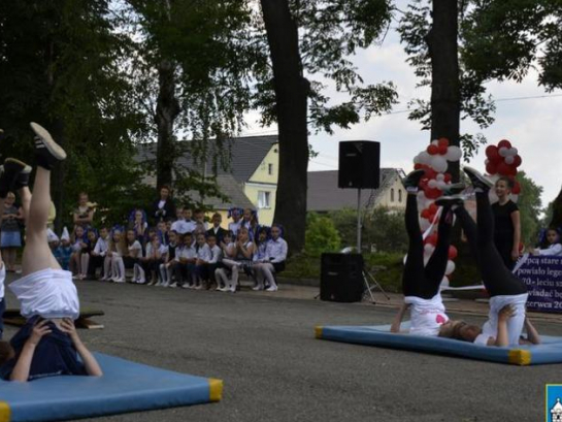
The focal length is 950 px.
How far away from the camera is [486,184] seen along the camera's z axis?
9538 millimetres

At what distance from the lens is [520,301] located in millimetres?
9266

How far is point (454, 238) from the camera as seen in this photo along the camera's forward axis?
1994 cm

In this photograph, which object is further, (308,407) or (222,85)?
(222,85)

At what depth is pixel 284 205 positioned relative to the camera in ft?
74.9

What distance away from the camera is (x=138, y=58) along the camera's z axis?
2784 centimetres

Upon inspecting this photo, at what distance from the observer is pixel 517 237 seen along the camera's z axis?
436 inches

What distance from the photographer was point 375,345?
10.4 m

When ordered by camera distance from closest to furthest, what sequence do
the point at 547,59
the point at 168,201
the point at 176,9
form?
the point at 547,59 < the point at 168,201 < the point at 176,9

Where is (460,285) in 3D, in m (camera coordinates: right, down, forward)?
(3.48, 1.44, 18.59)

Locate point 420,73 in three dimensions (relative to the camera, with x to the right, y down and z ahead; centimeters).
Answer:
(322, -318, 2222)

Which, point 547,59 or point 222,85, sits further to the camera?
point 222,85

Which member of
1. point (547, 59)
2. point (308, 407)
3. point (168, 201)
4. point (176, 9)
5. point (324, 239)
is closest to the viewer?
point (308, 407)

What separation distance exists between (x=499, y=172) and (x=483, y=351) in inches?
150

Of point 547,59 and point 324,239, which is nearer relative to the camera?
point 547,59

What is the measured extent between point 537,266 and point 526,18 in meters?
4.79

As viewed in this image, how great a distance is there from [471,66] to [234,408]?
12961 mm

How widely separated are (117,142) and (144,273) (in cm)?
679

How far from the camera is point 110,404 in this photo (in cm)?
623

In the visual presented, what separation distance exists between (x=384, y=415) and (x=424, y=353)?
3350 mm

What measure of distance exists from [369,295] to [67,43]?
14075 mm

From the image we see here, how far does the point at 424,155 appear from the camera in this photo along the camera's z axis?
12.5 metres

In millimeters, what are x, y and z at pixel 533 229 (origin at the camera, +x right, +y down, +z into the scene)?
(20258, 1495, 77136)
